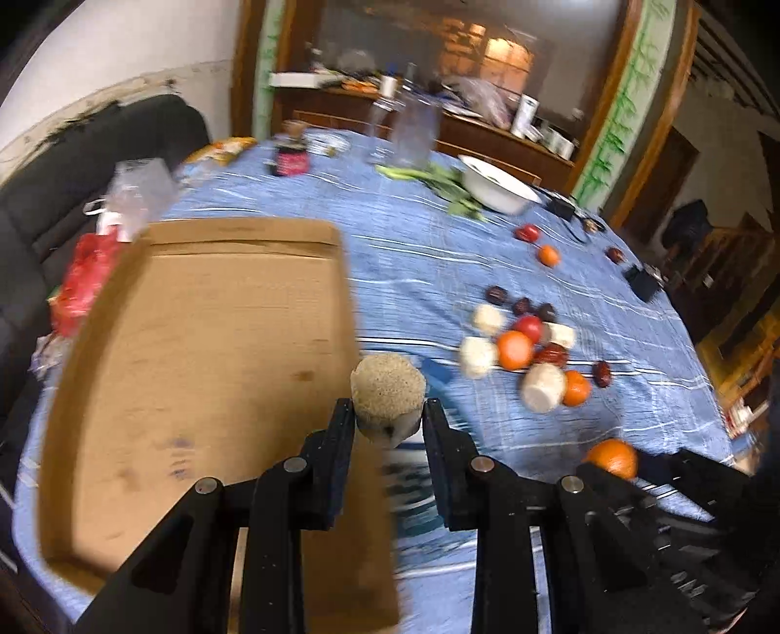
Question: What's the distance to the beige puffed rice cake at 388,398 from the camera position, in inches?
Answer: 4.5

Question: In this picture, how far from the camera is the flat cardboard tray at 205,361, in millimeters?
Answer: 183

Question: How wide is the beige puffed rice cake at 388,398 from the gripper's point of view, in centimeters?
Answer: 2.8

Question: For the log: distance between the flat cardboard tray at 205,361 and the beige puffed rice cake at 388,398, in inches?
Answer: 5.8

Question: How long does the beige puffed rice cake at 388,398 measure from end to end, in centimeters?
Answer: 4.2

